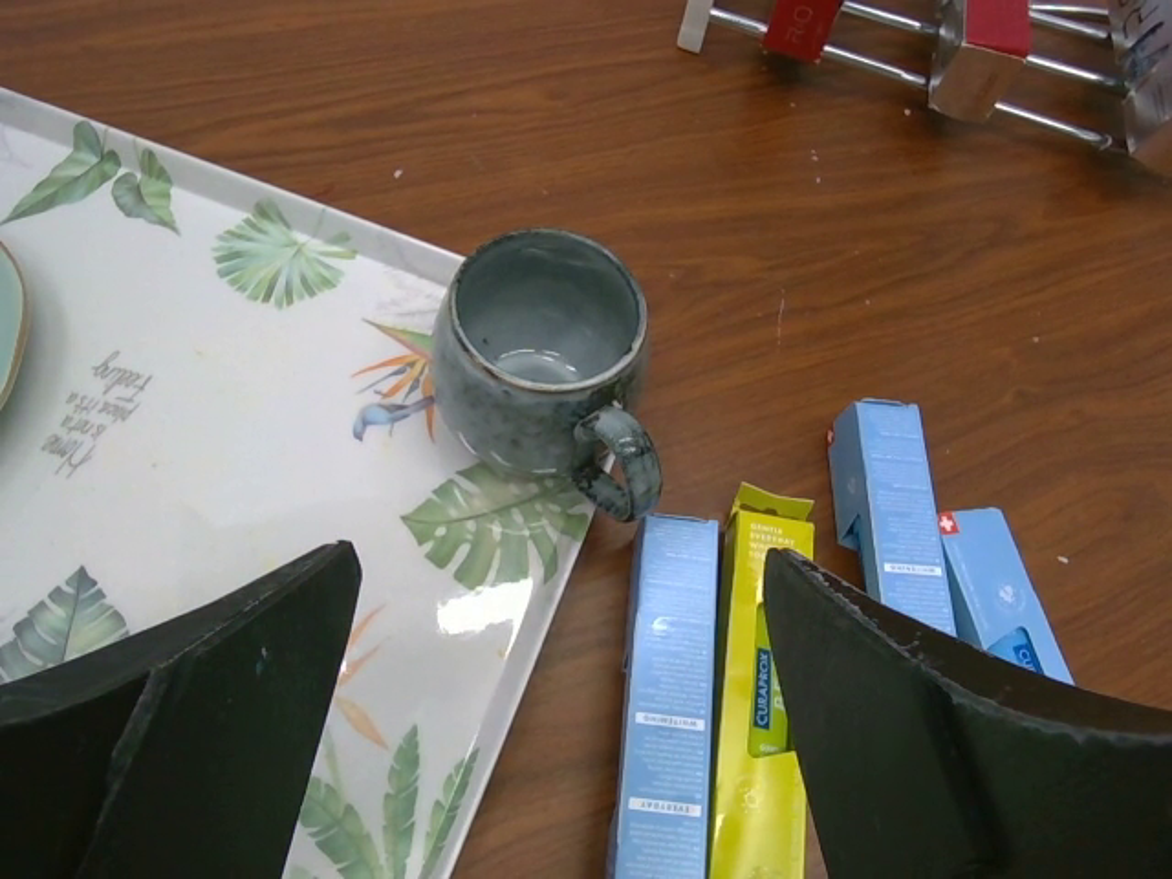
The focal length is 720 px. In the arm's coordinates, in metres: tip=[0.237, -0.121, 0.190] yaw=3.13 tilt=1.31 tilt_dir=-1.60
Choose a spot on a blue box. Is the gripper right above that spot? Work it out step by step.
Blue box: at (881, 477)
Spot straight below the gripper: (535, 690)
Gap right in the image: about 0.156 m
Gap up in the image: about 0.092 m
Image right, in the arm's axes = (cos(yaw), sin(yaw)) = (cos(3.13), sin(3.13)) = (-1.000, 0.012)
Image up, in the arm's axes = (-sin(yaw), cos(yaw)) = (-0.012, -1.000)
Move = gap right * image right + gap up * image up = 0.156 * (-1.000, 0.012) + 0.092 * (-0.012, -1.000) = (-0.157, -0.090) m
Target = tip + move = (0.237, -0.121) + (-0.157, -0.090) = (0.080, -0.211) m
Length of the move = sqrt((-0.157)^2 + (-0.090)^2) = 0.181 m
Lined up (within 0.02 m)? 0.181 >= 0.02, so no
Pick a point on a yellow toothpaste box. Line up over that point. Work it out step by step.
Yellow toothpaste box: at (759, 795)
Spot straight below the gripper: (535, 690)
Gap right in the image: about 0.084 m
Gap up in the image: about -0.042 m
Image right, in the arm's axes = (cos(yaw), sin(yaw)) = (cos(3.13), sin(3.13)) = (-1.000, 0.012)
Image up, in the arm's axes = (-sin(yaw), cos(yaw)) = (-0.012, -1.000)
Move = gap right * image right + gap up * image up = 0.084 * (-1.000, 0.012) + (-0.042) * (-0.012, -1.000) = (-0.083, 0.043) m
Target = tip + move = (0.237, -0.121) + (-0.083, 0.043) = (0.154, -0.078) m
Length of the move = sqrt((-0.083)^2 + 0.043^2) = 0.093 m
Lined up before the move (within 0.02 m)? 0.093 >= 0.02, so no
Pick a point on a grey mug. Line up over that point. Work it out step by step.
Grey mug: at (539, 339)
Spot straight below the gripper: (535, 690)
Gap right in the image: about -0.006 m
Gap up in the image: about 0.162 m
Image right, in the arm's axes = (cos(yaw), sin(yaw)) = (cos(3.13), sin(3.13)) = (-1.000, 0.012)
Image up, in the arm's axes = (-sin(yaw), cos(yaw)) = (-0.012, -1.000)
Move = gap right * image right + gap up * image up = -0.006 * (-1.000, 0.012) + 0.162 * (-0.012, -1.000) = (0.004, -0.162) m
Target = tip + move = (0.237, -0.121) + (0.004, -0.162) = (0.241, -0.283) m
Length of the move = sqrt(0.004^2 + (-0.162)^2) = 0.162 m
Lined up before the move (within 0.02 m)? 0.162 >= 0.02, so no
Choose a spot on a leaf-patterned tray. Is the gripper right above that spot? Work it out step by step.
Leaf-patterned tray: at (222, 412)
Spot straight below the gripper: (535, 690)
Gap right in the image: about -0.155 m
Gap up in the image: about 0.122 m
Image right, in the arm's axes = (cos(yaw), sin(yaw)) = (cos(3.13), sin(3.13)) = (-1.000, 0.012)
Image up, in the arm's axes = (-sin(yaw), cos(yaw)) = (-0.012, -1.000)
Move = gap right * image right + gap up * image up = -0.155 * (-1.000, 0.012) + 0.122 * (-0.012, -1.000) = (0.154, -0.124) m
Target = tip + move = (0.237, -0.121) + (0.154, -0.124) = (0.391, -0.245) m
Length of the move = sqrt(0.154^2 + (-0.124)^2) = 0.198 m
Lined up (within 0.02 m)? 0.198 >= 0.02, so no
